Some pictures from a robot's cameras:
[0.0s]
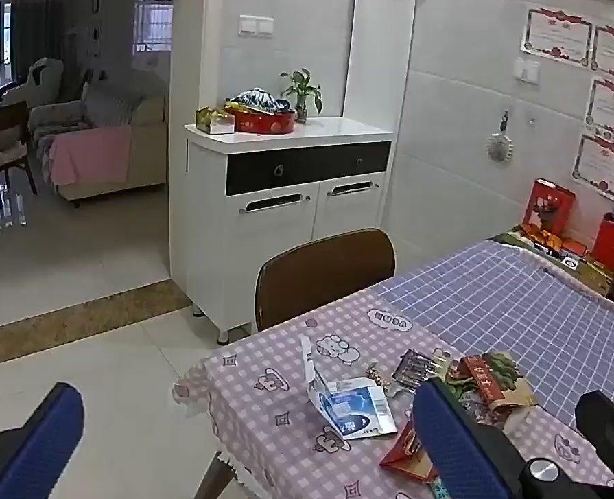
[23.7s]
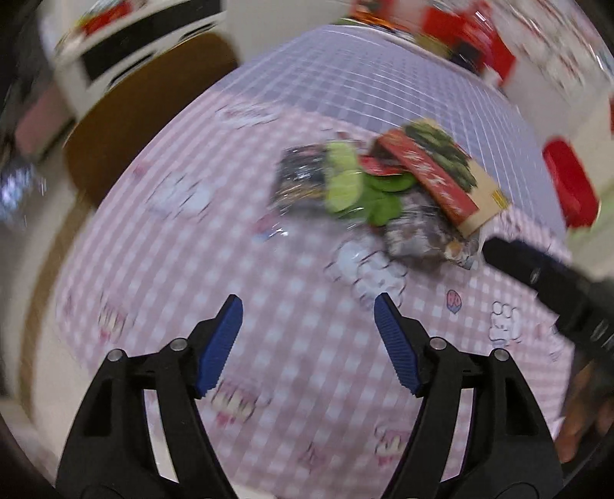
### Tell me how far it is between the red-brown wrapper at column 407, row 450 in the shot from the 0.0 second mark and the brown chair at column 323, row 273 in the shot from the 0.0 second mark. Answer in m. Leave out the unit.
0.50

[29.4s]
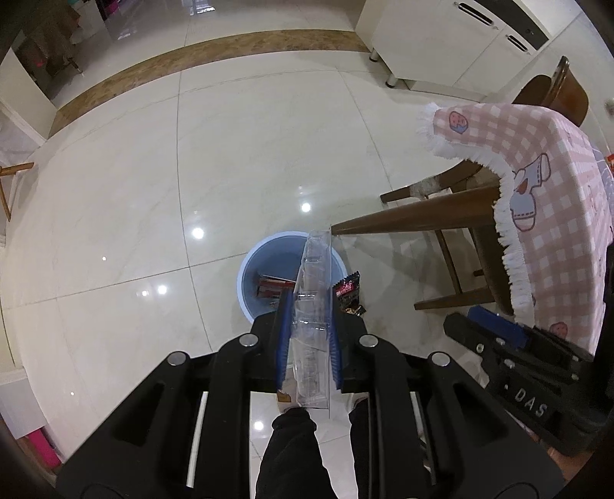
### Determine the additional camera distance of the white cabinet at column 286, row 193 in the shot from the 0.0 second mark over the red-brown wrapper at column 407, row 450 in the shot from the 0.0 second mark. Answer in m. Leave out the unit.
1.13

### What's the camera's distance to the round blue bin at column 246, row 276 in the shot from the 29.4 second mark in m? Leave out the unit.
0.52

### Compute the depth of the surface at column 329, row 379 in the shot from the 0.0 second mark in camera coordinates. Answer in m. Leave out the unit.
0.69

